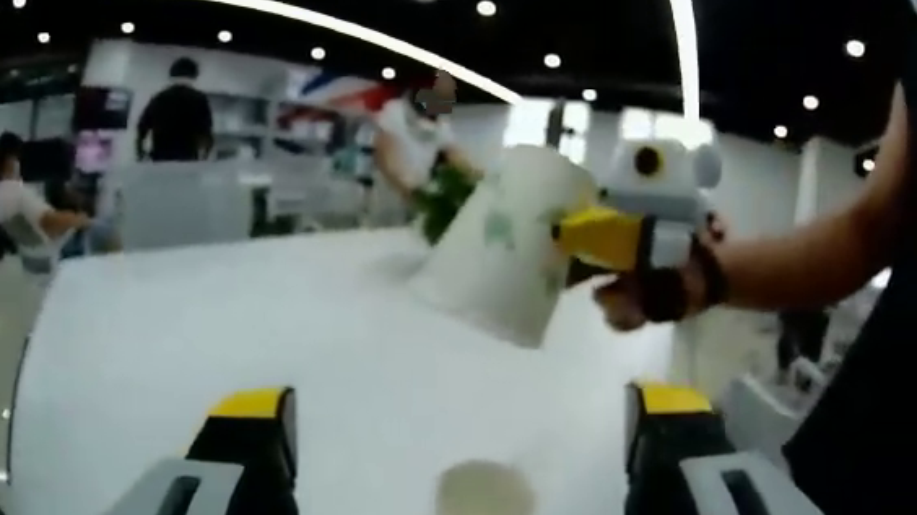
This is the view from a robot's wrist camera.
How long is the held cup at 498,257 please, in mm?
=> About 83 mm
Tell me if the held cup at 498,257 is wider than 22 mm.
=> Yes
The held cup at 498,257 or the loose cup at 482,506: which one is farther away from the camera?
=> The loose cup
